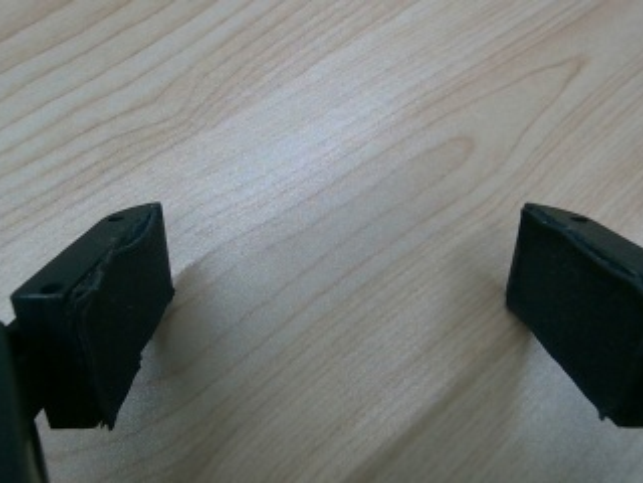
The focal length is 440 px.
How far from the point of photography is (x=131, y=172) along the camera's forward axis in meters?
0.11

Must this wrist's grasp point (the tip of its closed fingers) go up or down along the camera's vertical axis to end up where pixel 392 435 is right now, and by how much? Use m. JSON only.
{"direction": "down", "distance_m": 0.039}

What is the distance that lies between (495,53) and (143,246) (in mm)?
118

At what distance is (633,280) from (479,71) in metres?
0.09

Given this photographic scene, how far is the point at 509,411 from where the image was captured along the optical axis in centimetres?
9.5

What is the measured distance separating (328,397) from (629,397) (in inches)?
2.13

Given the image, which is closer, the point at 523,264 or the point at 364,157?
the point at 523,264

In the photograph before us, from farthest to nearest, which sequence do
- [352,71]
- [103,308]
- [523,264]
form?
[352,71] → [523,264] → [103,308]

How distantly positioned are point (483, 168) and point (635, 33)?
7.6 cm

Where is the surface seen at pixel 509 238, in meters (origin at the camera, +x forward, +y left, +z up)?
(0.111, -0.047, 0.001)

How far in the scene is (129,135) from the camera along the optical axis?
0.12 metres

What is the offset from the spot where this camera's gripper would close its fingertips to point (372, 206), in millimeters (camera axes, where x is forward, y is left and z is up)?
(1, -6, 11)

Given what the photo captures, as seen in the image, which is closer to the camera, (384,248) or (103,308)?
(103,308)

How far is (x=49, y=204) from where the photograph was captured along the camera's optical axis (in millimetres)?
110

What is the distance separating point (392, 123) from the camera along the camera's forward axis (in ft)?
0.40

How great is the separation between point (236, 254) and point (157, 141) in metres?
0.04

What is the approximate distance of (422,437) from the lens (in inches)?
3.63

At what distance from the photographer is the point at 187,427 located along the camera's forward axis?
91 millimetres

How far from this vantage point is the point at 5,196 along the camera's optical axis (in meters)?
0.11

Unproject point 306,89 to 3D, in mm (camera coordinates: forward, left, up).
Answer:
(127, 5, 44)

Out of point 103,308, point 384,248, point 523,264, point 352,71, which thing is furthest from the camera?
point 352,71

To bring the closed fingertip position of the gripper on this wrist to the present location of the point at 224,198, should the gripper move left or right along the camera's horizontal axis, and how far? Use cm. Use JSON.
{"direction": "left", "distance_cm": 3.2}

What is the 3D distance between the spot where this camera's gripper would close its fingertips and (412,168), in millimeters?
29

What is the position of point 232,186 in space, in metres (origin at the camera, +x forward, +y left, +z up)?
(0.114, 0.024, 0.014)

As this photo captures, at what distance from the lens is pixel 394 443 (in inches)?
3.60

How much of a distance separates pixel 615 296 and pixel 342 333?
2.10 inches

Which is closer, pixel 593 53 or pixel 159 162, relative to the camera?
pixel 159 162
